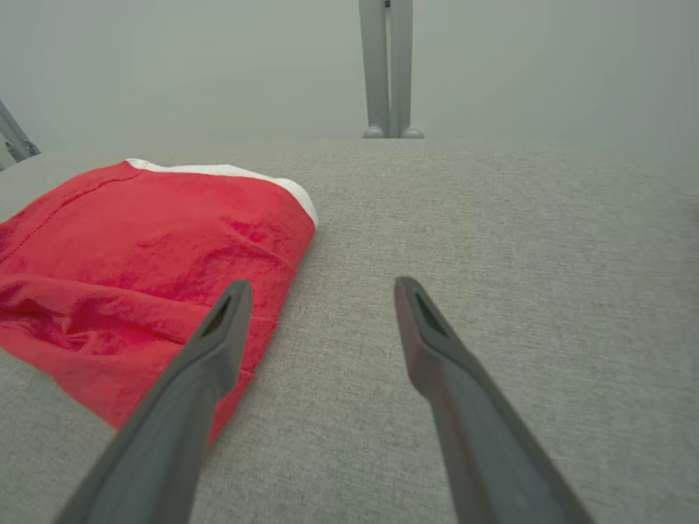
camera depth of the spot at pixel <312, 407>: 17.1 centimeters
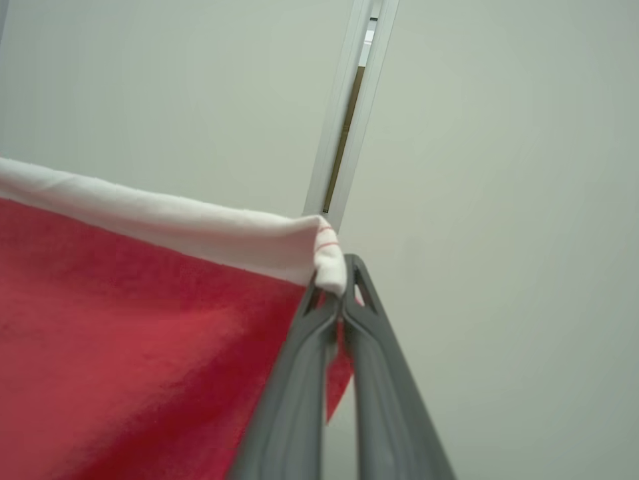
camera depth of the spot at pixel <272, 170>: 67.8 centimeters
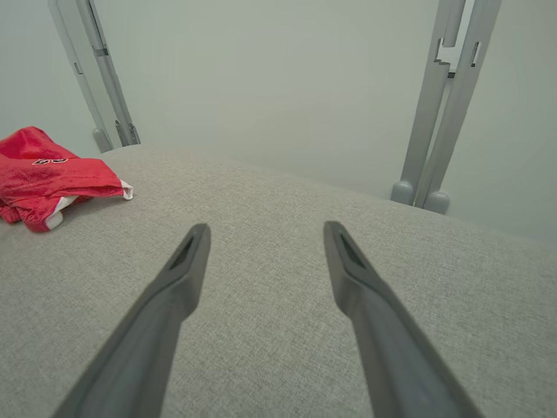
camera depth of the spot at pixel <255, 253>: 26.4 centimeters
